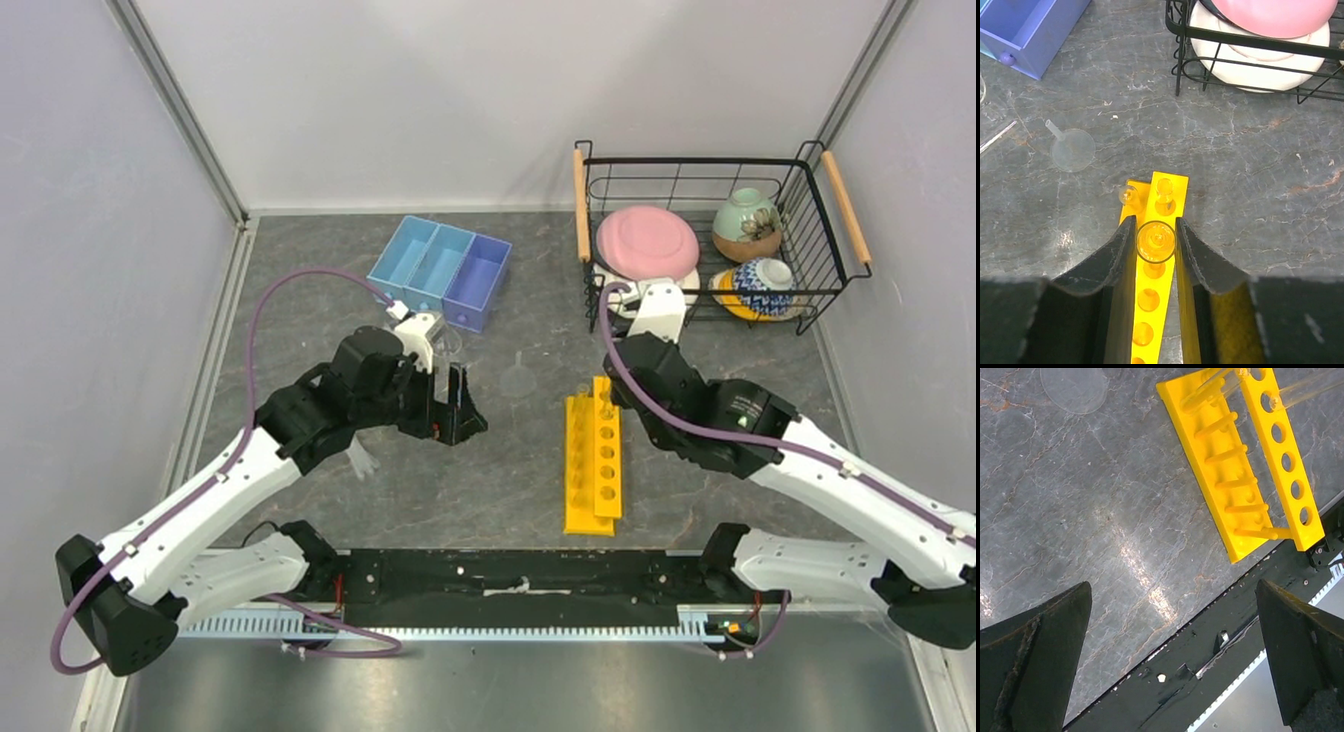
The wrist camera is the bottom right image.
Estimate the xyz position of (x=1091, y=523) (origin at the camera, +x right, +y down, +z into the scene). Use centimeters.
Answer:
(-7.3, -2.7, 31.6)

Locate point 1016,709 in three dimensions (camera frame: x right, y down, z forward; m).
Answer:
(-0.039, 0.043, 0.081)

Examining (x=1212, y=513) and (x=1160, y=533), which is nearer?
(x=1160, y=533)

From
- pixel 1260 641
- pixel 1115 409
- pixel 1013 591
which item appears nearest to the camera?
pixel 1013 591

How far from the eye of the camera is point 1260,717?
17.01 inches

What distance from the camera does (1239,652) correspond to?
0.407 meters

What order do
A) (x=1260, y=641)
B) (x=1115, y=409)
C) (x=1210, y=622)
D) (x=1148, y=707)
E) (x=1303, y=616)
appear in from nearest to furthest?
(x=1303, y=616)
(x=1115, y=409)
(x=1148, y=707)
(x=1210, y=622)
(x=1260, y=641)

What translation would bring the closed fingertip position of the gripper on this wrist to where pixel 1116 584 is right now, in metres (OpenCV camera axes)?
(-0.056, 0.019, 0.182)

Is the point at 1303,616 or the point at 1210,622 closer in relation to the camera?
the point at 1303,616

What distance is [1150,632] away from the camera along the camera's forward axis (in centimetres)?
35.1

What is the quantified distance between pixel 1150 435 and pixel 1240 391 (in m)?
0.150

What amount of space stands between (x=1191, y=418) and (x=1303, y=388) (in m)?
0.221

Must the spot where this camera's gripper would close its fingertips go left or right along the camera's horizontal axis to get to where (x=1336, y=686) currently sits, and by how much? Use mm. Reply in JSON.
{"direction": "right", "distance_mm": 39}

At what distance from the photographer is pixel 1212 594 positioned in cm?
38.6

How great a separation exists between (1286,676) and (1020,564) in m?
0.259

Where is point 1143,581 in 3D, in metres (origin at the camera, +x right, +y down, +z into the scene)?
(-0.021, 0.036, 0.344)

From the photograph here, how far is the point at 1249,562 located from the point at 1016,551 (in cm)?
28.8

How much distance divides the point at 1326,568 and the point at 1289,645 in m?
0.423

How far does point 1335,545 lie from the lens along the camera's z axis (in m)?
0.468

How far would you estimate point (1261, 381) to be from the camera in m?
0.287

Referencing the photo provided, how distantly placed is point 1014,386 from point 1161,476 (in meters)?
0.165

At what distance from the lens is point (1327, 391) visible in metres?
0.458

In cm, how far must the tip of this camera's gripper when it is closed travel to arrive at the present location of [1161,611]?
21.4

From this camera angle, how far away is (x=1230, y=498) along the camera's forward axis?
1.221 ft

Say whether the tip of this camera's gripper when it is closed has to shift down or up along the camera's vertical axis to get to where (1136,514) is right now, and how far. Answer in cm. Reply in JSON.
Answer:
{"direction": "up", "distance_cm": 5.9}

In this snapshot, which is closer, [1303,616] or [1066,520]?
[1303,616]

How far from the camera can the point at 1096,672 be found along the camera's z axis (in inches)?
12.88
